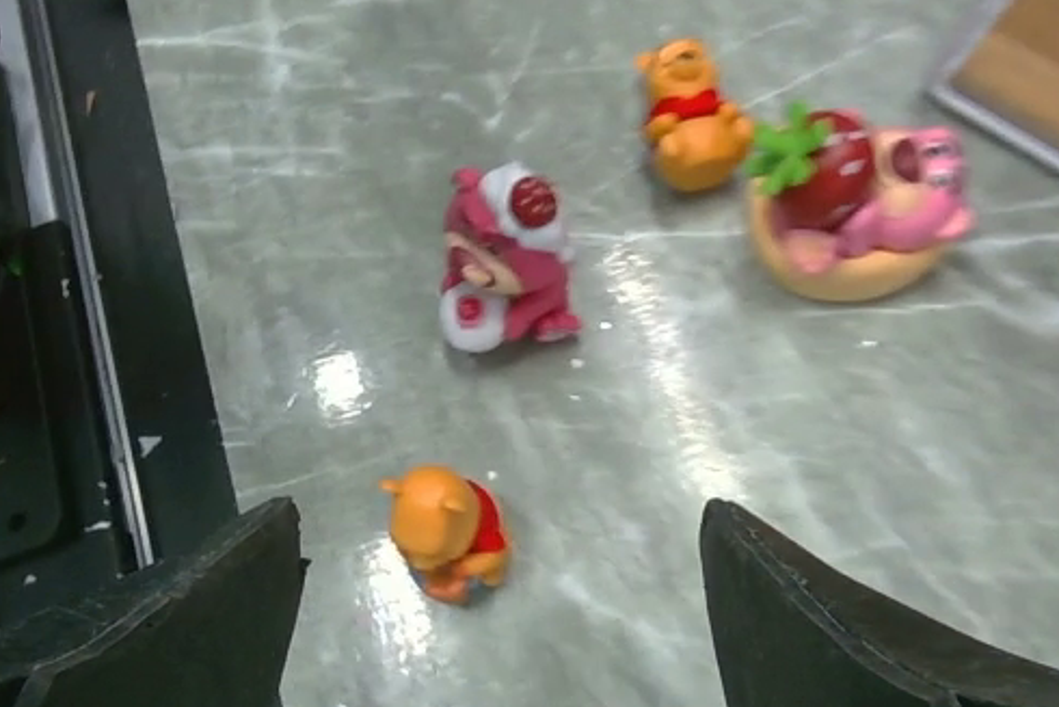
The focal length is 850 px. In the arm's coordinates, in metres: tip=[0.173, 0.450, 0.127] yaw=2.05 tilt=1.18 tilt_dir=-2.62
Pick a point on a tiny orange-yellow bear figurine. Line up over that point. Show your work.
Tiny orange-yellow bear figurine: pixel (448, 522)
Going straight down, the gripper lands at: (556, 584)
Gap right in the image ≈ -0.024 m
Gap up in the image ≈ 0.011 m
Image right, in the arm's axes = (cos(yaw), sin(yaw)) = (cos(2.05), sin(2.05)) = (-0.461, 0.887)
Image up, in the arm's axes = (-sin(yaw), cos(yaw)) = (-0.887, -0.461)
Move = gap right × image right + gap up × image up = -0.024 × (-0.461, 0.887) + 0.011 × (-0.887, -0.461) = (0.001, -0.026) m
Target = tip + move = (0.173, 0.450) + (0.001, -0.026) = (0.174, 0.424) m
Length of the move = √(0.001² + (-0.026)²) = 0.026 m
Lined up before the move (within 0.02 m)? 0.026 ≥ 0.02, so no
